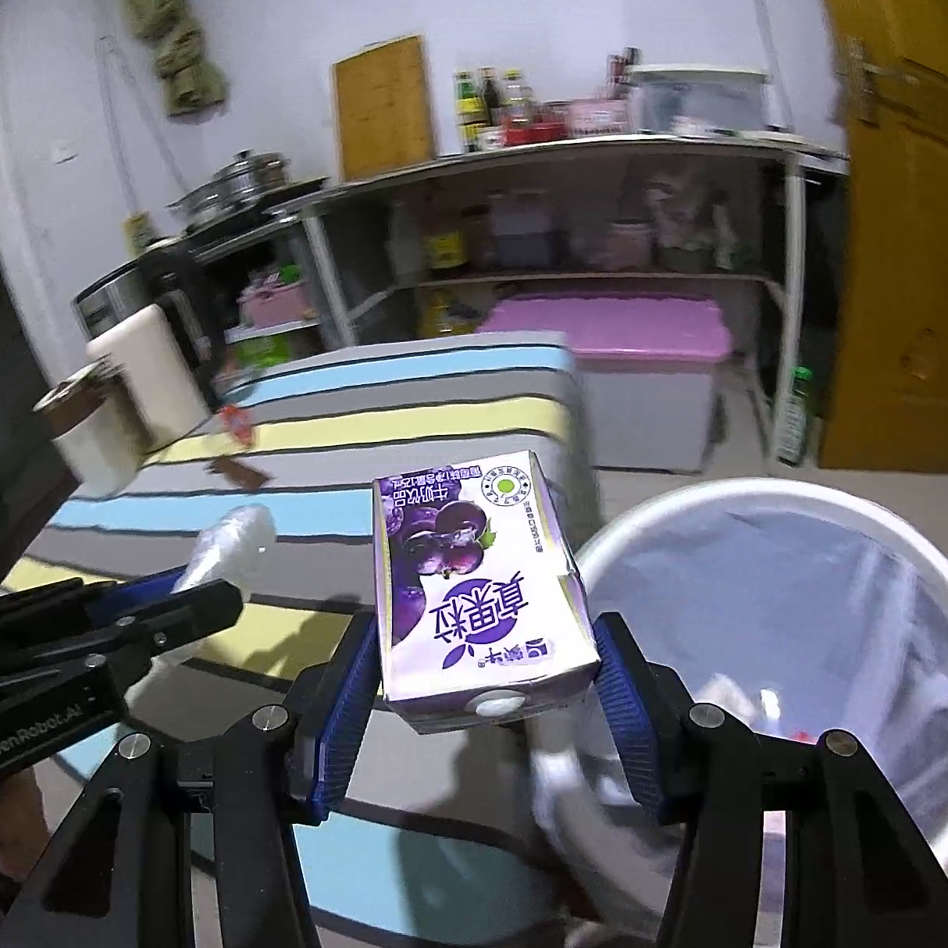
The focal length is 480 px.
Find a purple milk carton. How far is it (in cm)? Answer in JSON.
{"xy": [479, 589], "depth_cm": 11.2}
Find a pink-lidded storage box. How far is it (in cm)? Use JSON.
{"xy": [628, 371], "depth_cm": 86.6}
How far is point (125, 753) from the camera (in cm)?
5.8
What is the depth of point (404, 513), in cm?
12.7
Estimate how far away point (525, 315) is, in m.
1.045
